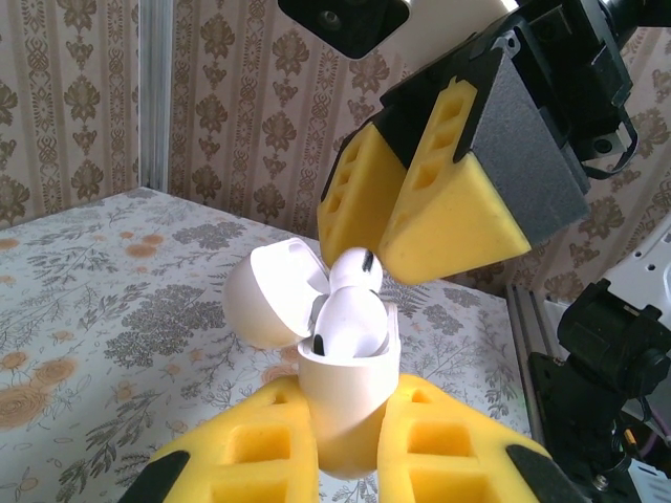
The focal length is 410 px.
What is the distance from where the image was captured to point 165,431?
0.331m

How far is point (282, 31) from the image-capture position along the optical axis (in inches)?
27.01

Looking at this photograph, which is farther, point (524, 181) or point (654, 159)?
point (654, 159)

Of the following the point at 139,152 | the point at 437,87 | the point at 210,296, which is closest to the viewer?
the point at 437,87

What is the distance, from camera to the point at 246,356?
0.429 meters

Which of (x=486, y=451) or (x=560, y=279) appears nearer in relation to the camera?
(x=486, y=451)

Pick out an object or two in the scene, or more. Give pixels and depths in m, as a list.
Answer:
- charging case (351, 403): 0.076 m

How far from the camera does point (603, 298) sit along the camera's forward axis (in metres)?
0.383

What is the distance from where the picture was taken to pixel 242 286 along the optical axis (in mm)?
79

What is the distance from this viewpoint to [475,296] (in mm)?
667

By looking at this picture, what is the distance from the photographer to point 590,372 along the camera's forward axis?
15.83 inches

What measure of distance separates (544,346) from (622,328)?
0.709 ft

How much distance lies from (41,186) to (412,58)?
0.677m

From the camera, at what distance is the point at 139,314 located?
0.454m

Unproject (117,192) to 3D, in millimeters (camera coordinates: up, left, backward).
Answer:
(116, 429, -787)

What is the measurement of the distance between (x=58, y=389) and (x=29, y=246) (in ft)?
0.909

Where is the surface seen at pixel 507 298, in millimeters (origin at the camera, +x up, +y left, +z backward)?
(-77, -284, -685)

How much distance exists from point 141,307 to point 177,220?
0.256 metres
